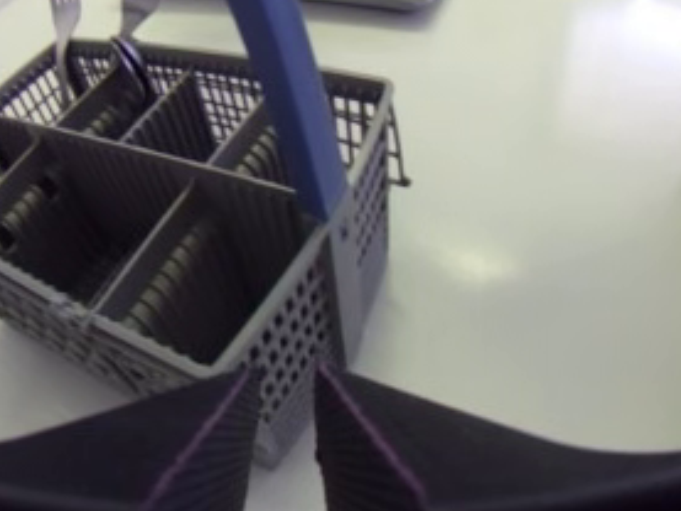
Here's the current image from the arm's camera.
Q1. Which is the closer of the two, the basket at pixel (256, 332) or the spot at pixel (11, 217)?
A1. the basket at pixel (256, 332)

Q2. i need the depth for the spot at pixel (215, 23)
A2. ~51.4cm

Q3. The spot at pixel (515, 475) nearer to the lens than the spot at pixel (414, 374)?
A3. yes

Q4. For the spot at pixel (301, 241) and the spot at pixel (544, 406), whose distance to the camera is larger?
A4. the spot at pixel (544, 406)

Q5. For the log: distance between the basket at pixel (256, 332) and the forks at pixel (65, 11)?
A5. ~24.4cm

Q6. What is the distance between the camera and the forks at pixel (65, 11)?
A6. ~28.3cm

Q7. Camera-to-spot at pixel (365, 300) range?
A7. ~28.4cm

